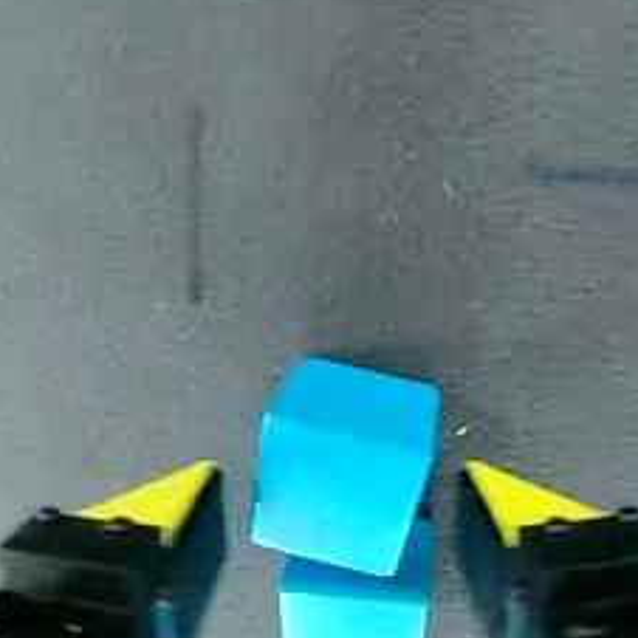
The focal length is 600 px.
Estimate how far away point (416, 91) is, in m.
0.115
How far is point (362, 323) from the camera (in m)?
0.125
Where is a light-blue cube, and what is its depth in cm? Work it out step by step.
Location: (345, 430)
Endpoints: (259, 446), (424, 485)
Size in pixels = √((424 − 259)² + (485 − 446)²) = 170 px
Physical size ≈ 2.9 cm
Distance from the camera = focal length × physical size ÷ size in pixels = 600 × 2.9 ÷ 170 = 10.2 cm
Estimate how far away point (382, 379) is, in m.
0.117
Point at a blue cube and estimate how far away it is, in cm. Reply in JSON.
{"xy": [351, 628], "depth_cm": 10.4}
